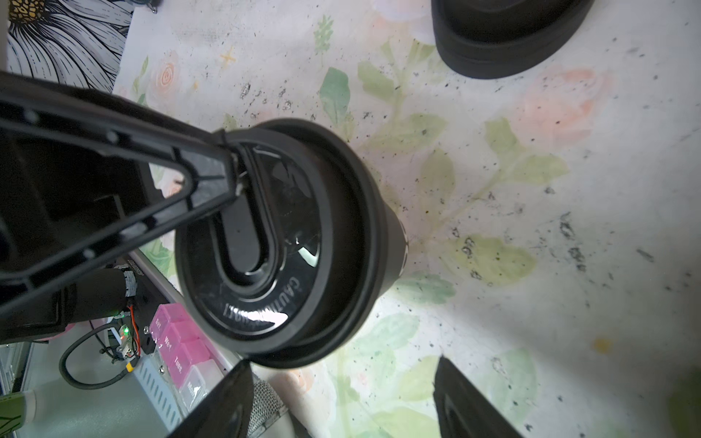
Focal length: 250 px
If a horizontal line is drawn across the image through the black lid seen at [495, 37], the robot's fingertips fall below it.
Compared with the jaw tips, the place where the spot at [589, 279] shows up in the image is higher.
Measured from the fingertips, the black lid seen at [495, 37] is 181 mm away.
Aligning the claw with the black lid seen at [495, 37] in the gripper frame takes 85 mm right and 117 mm up.
